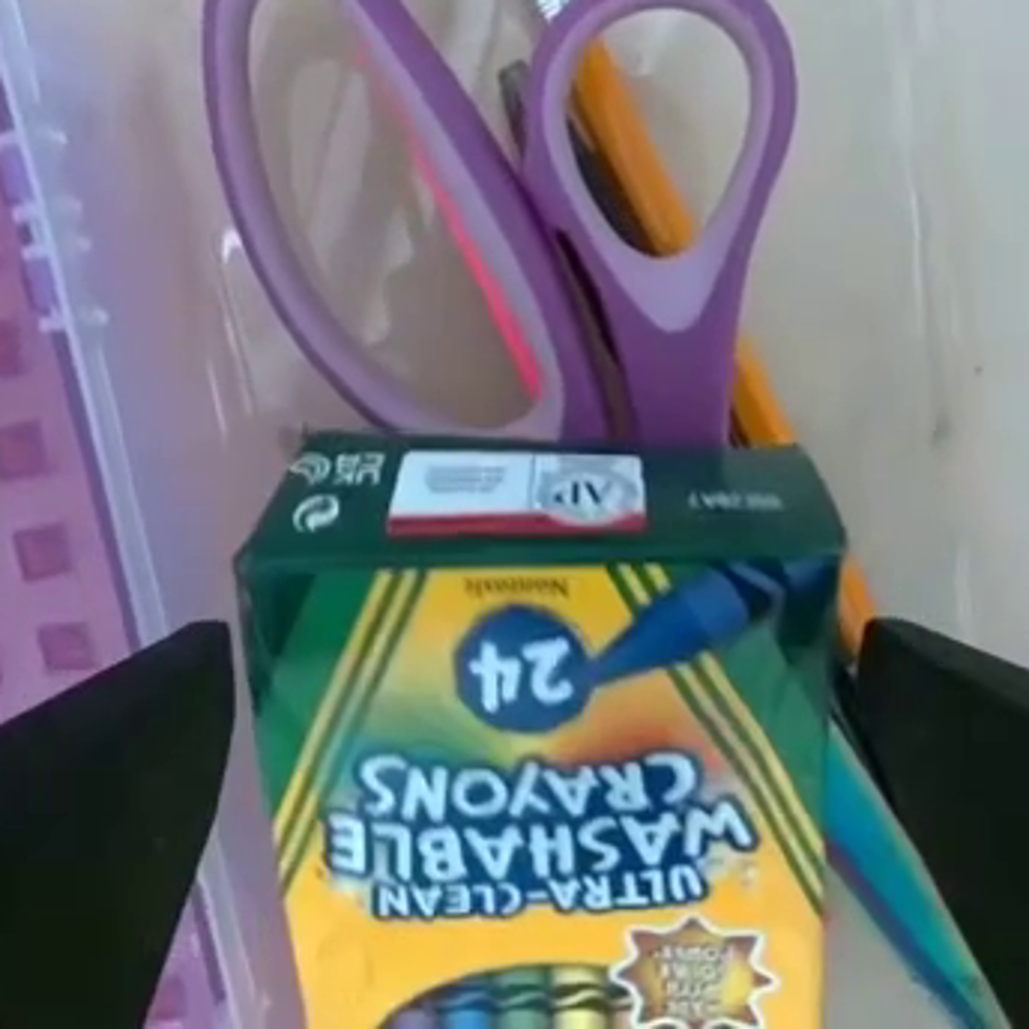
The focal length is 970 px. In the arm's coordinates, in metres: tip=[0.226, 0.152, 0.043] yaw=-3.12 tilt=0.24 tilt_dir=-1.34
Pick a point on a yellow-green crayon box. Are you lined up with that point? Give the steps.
Yellow-green crayon box: pixel (539, 611)
Going straight down, the gripper lands at: (554, 669)
Offset right in the picture ≈ -0.001 m
Offset up in the picture ≈ 0.007 m
Picture right, in the arm's axes = (cos(yaw), sin(yaw)) = (cos(-3.12), sin(-3.12)) = (-1.000, -0.022)
Picture up, in the arm's axes = (-sin(yaw), cos(yaw)) = (0.022, -1.000)
Move = offset right × picture right + offset up × picture up = -0.001 × (-1.000, -0.022) + 0.007 × (0.022, -1.000) = (0.001, -0.007) m
Target = tip + move = (0.226, 0.152) + (0.001, -0.007) = (0.227, 0.145) m
Distance to move = √(0.001² + (-0.007)²) = 0.007 m
Lined up (within 0.02 m)? 0.007 < 0.02, so yes
